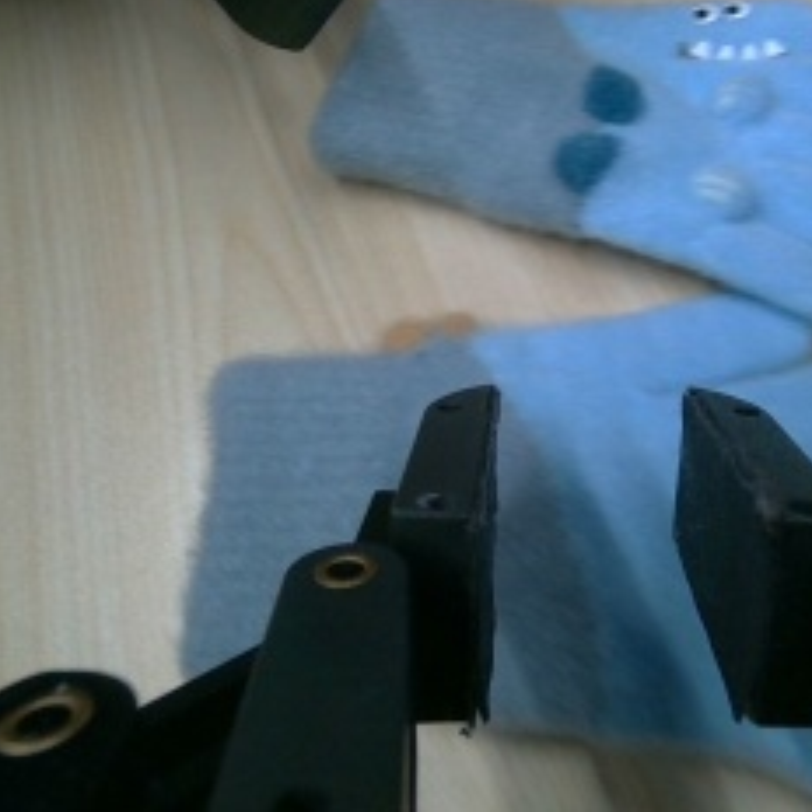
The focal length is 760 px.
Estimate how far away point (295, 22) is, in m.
0.146
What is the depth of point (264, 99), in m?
0.191
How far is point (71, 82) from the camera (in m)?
0.206
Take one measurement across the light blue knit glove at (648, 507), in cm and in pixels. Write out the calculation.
True size ≈ 7.6 cm
Edge pixels: (604, 740), (688, 303)
Size in the image = √((688 - 604)² + (740 - 303)²) = 445 px
